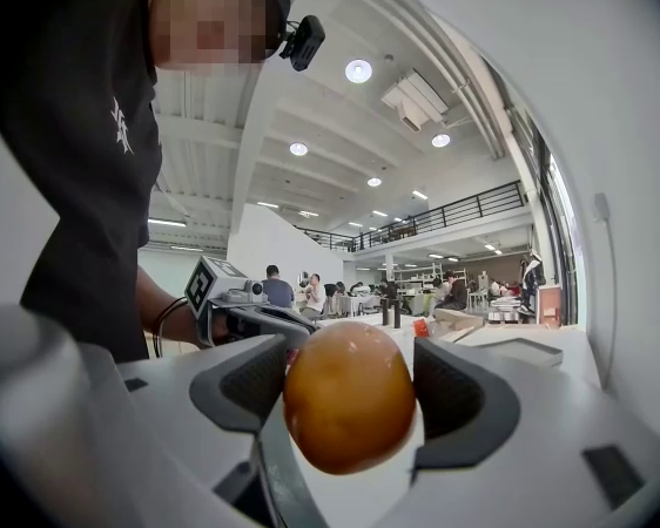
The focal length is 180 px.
Prompt: From this vantage point, how far off is the spot at column 271, row 181?
Response: 6.4 m

Prompt: From where this photo was taken, how far away is the railed gallery seen at column 439, row 215?
Response: 5.2 m

Prompt: Identify whichever of the spot at column 260, row 261 and the spot at column 298, row 220 lies farther from the camera.
Response: The spot at column 298, row 220

